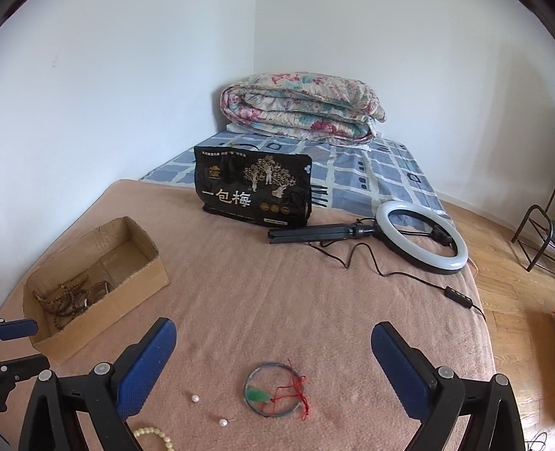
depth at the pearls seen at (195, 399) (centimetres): 20.3
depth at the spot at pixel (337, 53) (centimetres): 112.4
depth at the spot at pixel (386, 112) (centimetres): 124.7
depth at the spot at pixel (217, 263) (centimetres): 38.8
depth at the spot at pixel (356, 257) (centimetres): 41.9
